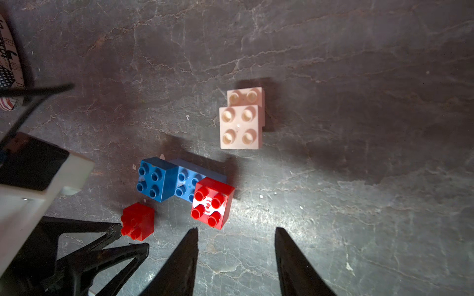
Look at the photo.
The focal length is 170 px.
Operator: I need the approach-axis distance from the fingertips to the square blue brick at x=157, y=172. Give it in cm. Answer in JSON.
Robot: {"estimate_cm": 6.9}
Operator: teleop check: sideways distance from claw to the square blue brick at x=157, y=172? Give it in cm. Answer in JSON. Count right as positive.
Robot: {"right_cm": -7.5}
